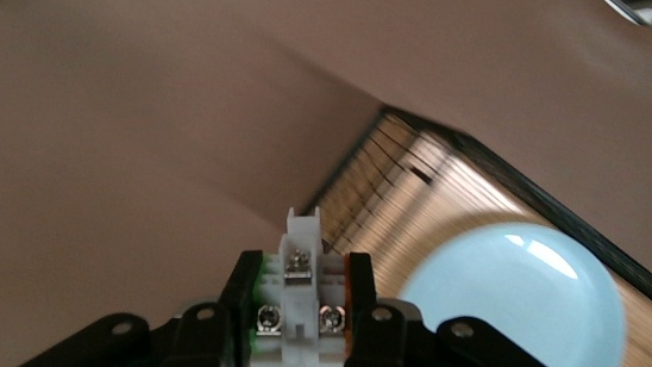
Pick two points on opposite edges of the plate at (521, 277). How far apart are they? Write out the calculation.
Actual span ≈ 16.6 cm
Edges: (433, 254), (625, 336)
Span in the image = sqrt((625 - 433)^2 + (336 - 254)^2) = 209 px
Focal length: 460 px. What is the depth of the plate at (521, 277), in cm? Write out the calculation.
Depth = focal length * actual span / span in the image = 460 * 16.6 / 209 = 36.5 cm
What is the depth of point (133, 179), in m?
0.497
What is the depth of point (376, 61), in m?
0.499
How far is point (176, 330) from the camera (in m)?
0.118
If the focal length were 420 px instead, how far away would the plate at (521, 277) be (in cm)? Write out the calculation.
Depth = focal length * actual span / span in the image = 420 * 16.6 / 209 = 33.4 cm
